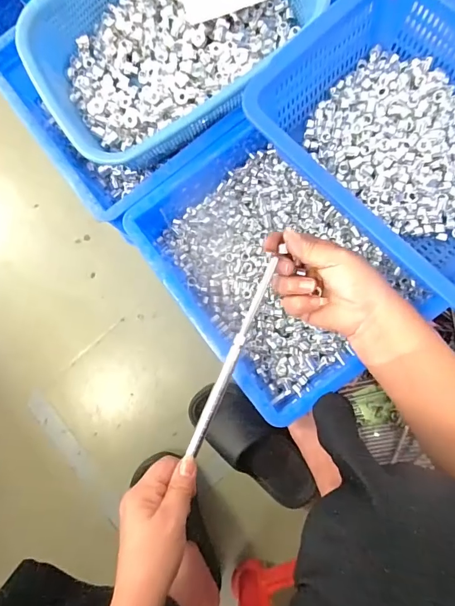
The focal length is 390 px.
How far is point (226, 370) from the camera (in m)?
0.367
